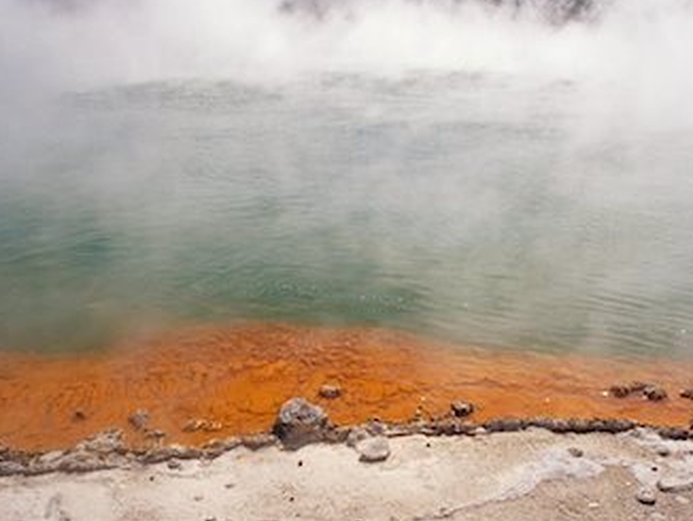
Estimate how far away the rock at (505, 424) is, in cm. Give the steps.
Edges: (482, 425), (523, 424)
True size ~ 36.8 cm
Size in pixels = sqrt((523 - 482)**2 + (425 - 424)**2) = 41 px
Focal length ~ 740 px
Distance = focal length * true size / size in pixels = 740 * 36.8 / 41 = 664.2 cm
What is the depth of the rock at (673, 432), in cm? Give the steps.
Edges: (657, 433), (690, 433)
True size ~ 29.0 cm
Size in pixels = 690 - 657 = 33 px
Distance = focal length * true size / size in pixels = 740 * 29.0 / 33 = 650.3 cm
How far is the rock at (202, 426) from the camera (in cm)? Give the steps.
Edges: (183, 426), (222, 426)
True size ~ 36.9 cm
Size in pixels = 222 - 183 = 39 px
Distance = focal length * true size / size in pixels = 740 * 36.9 / 39 = 700.2 cm
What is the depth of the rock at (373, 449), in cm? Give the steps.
Edges: (355, 449), (390, 449)
True size ~ 29.6 cm
Size in pixels = 390 - 355 = 35 px
Distance = focal length * true size / size in pixels = 740 * 29.6 / 35 = 625.8 cm
